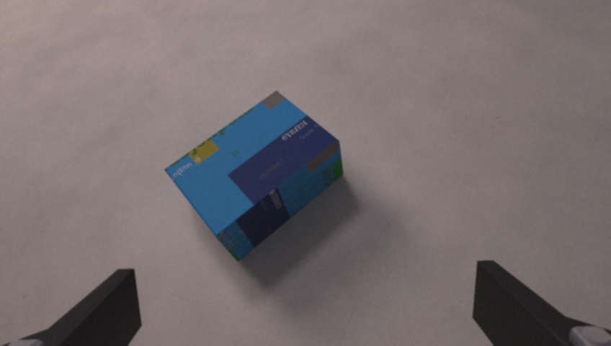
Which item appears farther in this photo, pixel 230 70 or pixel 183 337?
pixel 230 70

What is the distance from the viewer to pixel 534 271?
138mm

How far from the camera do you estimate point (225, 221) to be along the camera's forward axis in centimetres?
13.8

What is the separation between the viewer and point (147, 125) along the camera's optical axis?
0.695 ft

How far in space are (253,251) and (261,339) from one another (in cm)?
3.6

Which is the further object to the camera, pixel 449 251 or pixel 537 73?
pixel 537 73

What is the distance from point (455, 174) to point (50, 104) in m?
0.24

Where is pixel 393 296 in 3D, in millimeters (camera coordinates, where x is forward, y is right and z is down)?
(141, 34, 47)

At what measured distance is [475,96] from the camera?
0.19 metres

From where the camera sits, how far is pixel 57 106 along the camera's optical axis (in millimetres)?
233

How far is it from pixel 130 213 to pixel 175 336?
0.07m

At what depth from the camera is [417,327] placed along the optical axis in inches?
5.26

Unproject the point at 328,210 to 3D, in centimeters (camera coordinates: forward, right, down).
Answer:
(16.5, 1.0, 1.7)

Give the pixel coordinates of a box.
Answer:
[258,172]

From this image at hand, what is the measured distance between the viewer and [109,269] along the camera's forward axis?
0.543 ft

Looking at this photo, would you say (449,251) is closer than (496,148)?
Yes

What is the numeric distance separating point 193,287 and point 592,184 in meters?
0.17

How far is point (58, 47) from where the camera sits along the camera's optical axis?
0.884 feet
